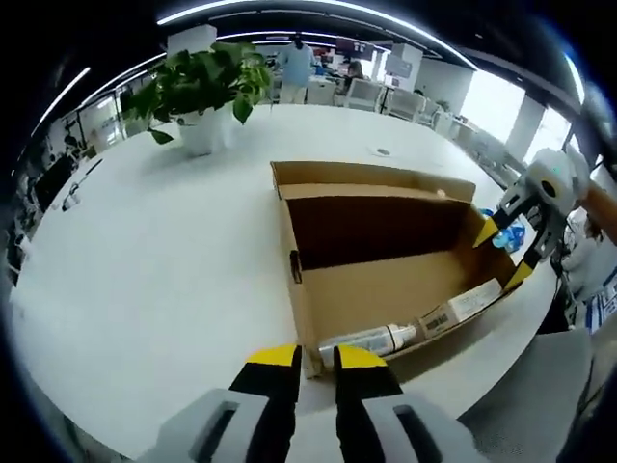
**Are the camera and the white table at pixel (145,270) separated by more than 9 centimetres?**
yes

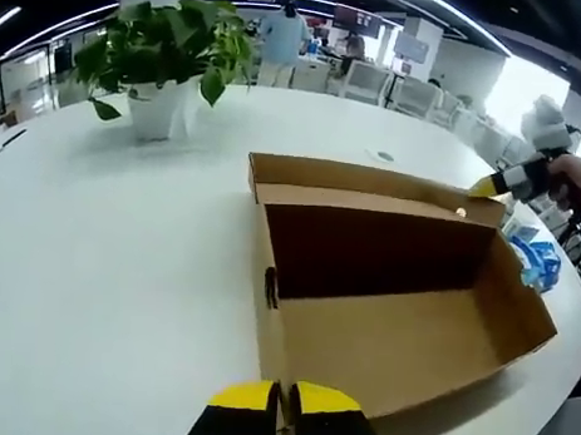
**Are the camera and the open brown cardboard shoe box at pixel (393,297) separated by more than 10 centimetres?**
yes

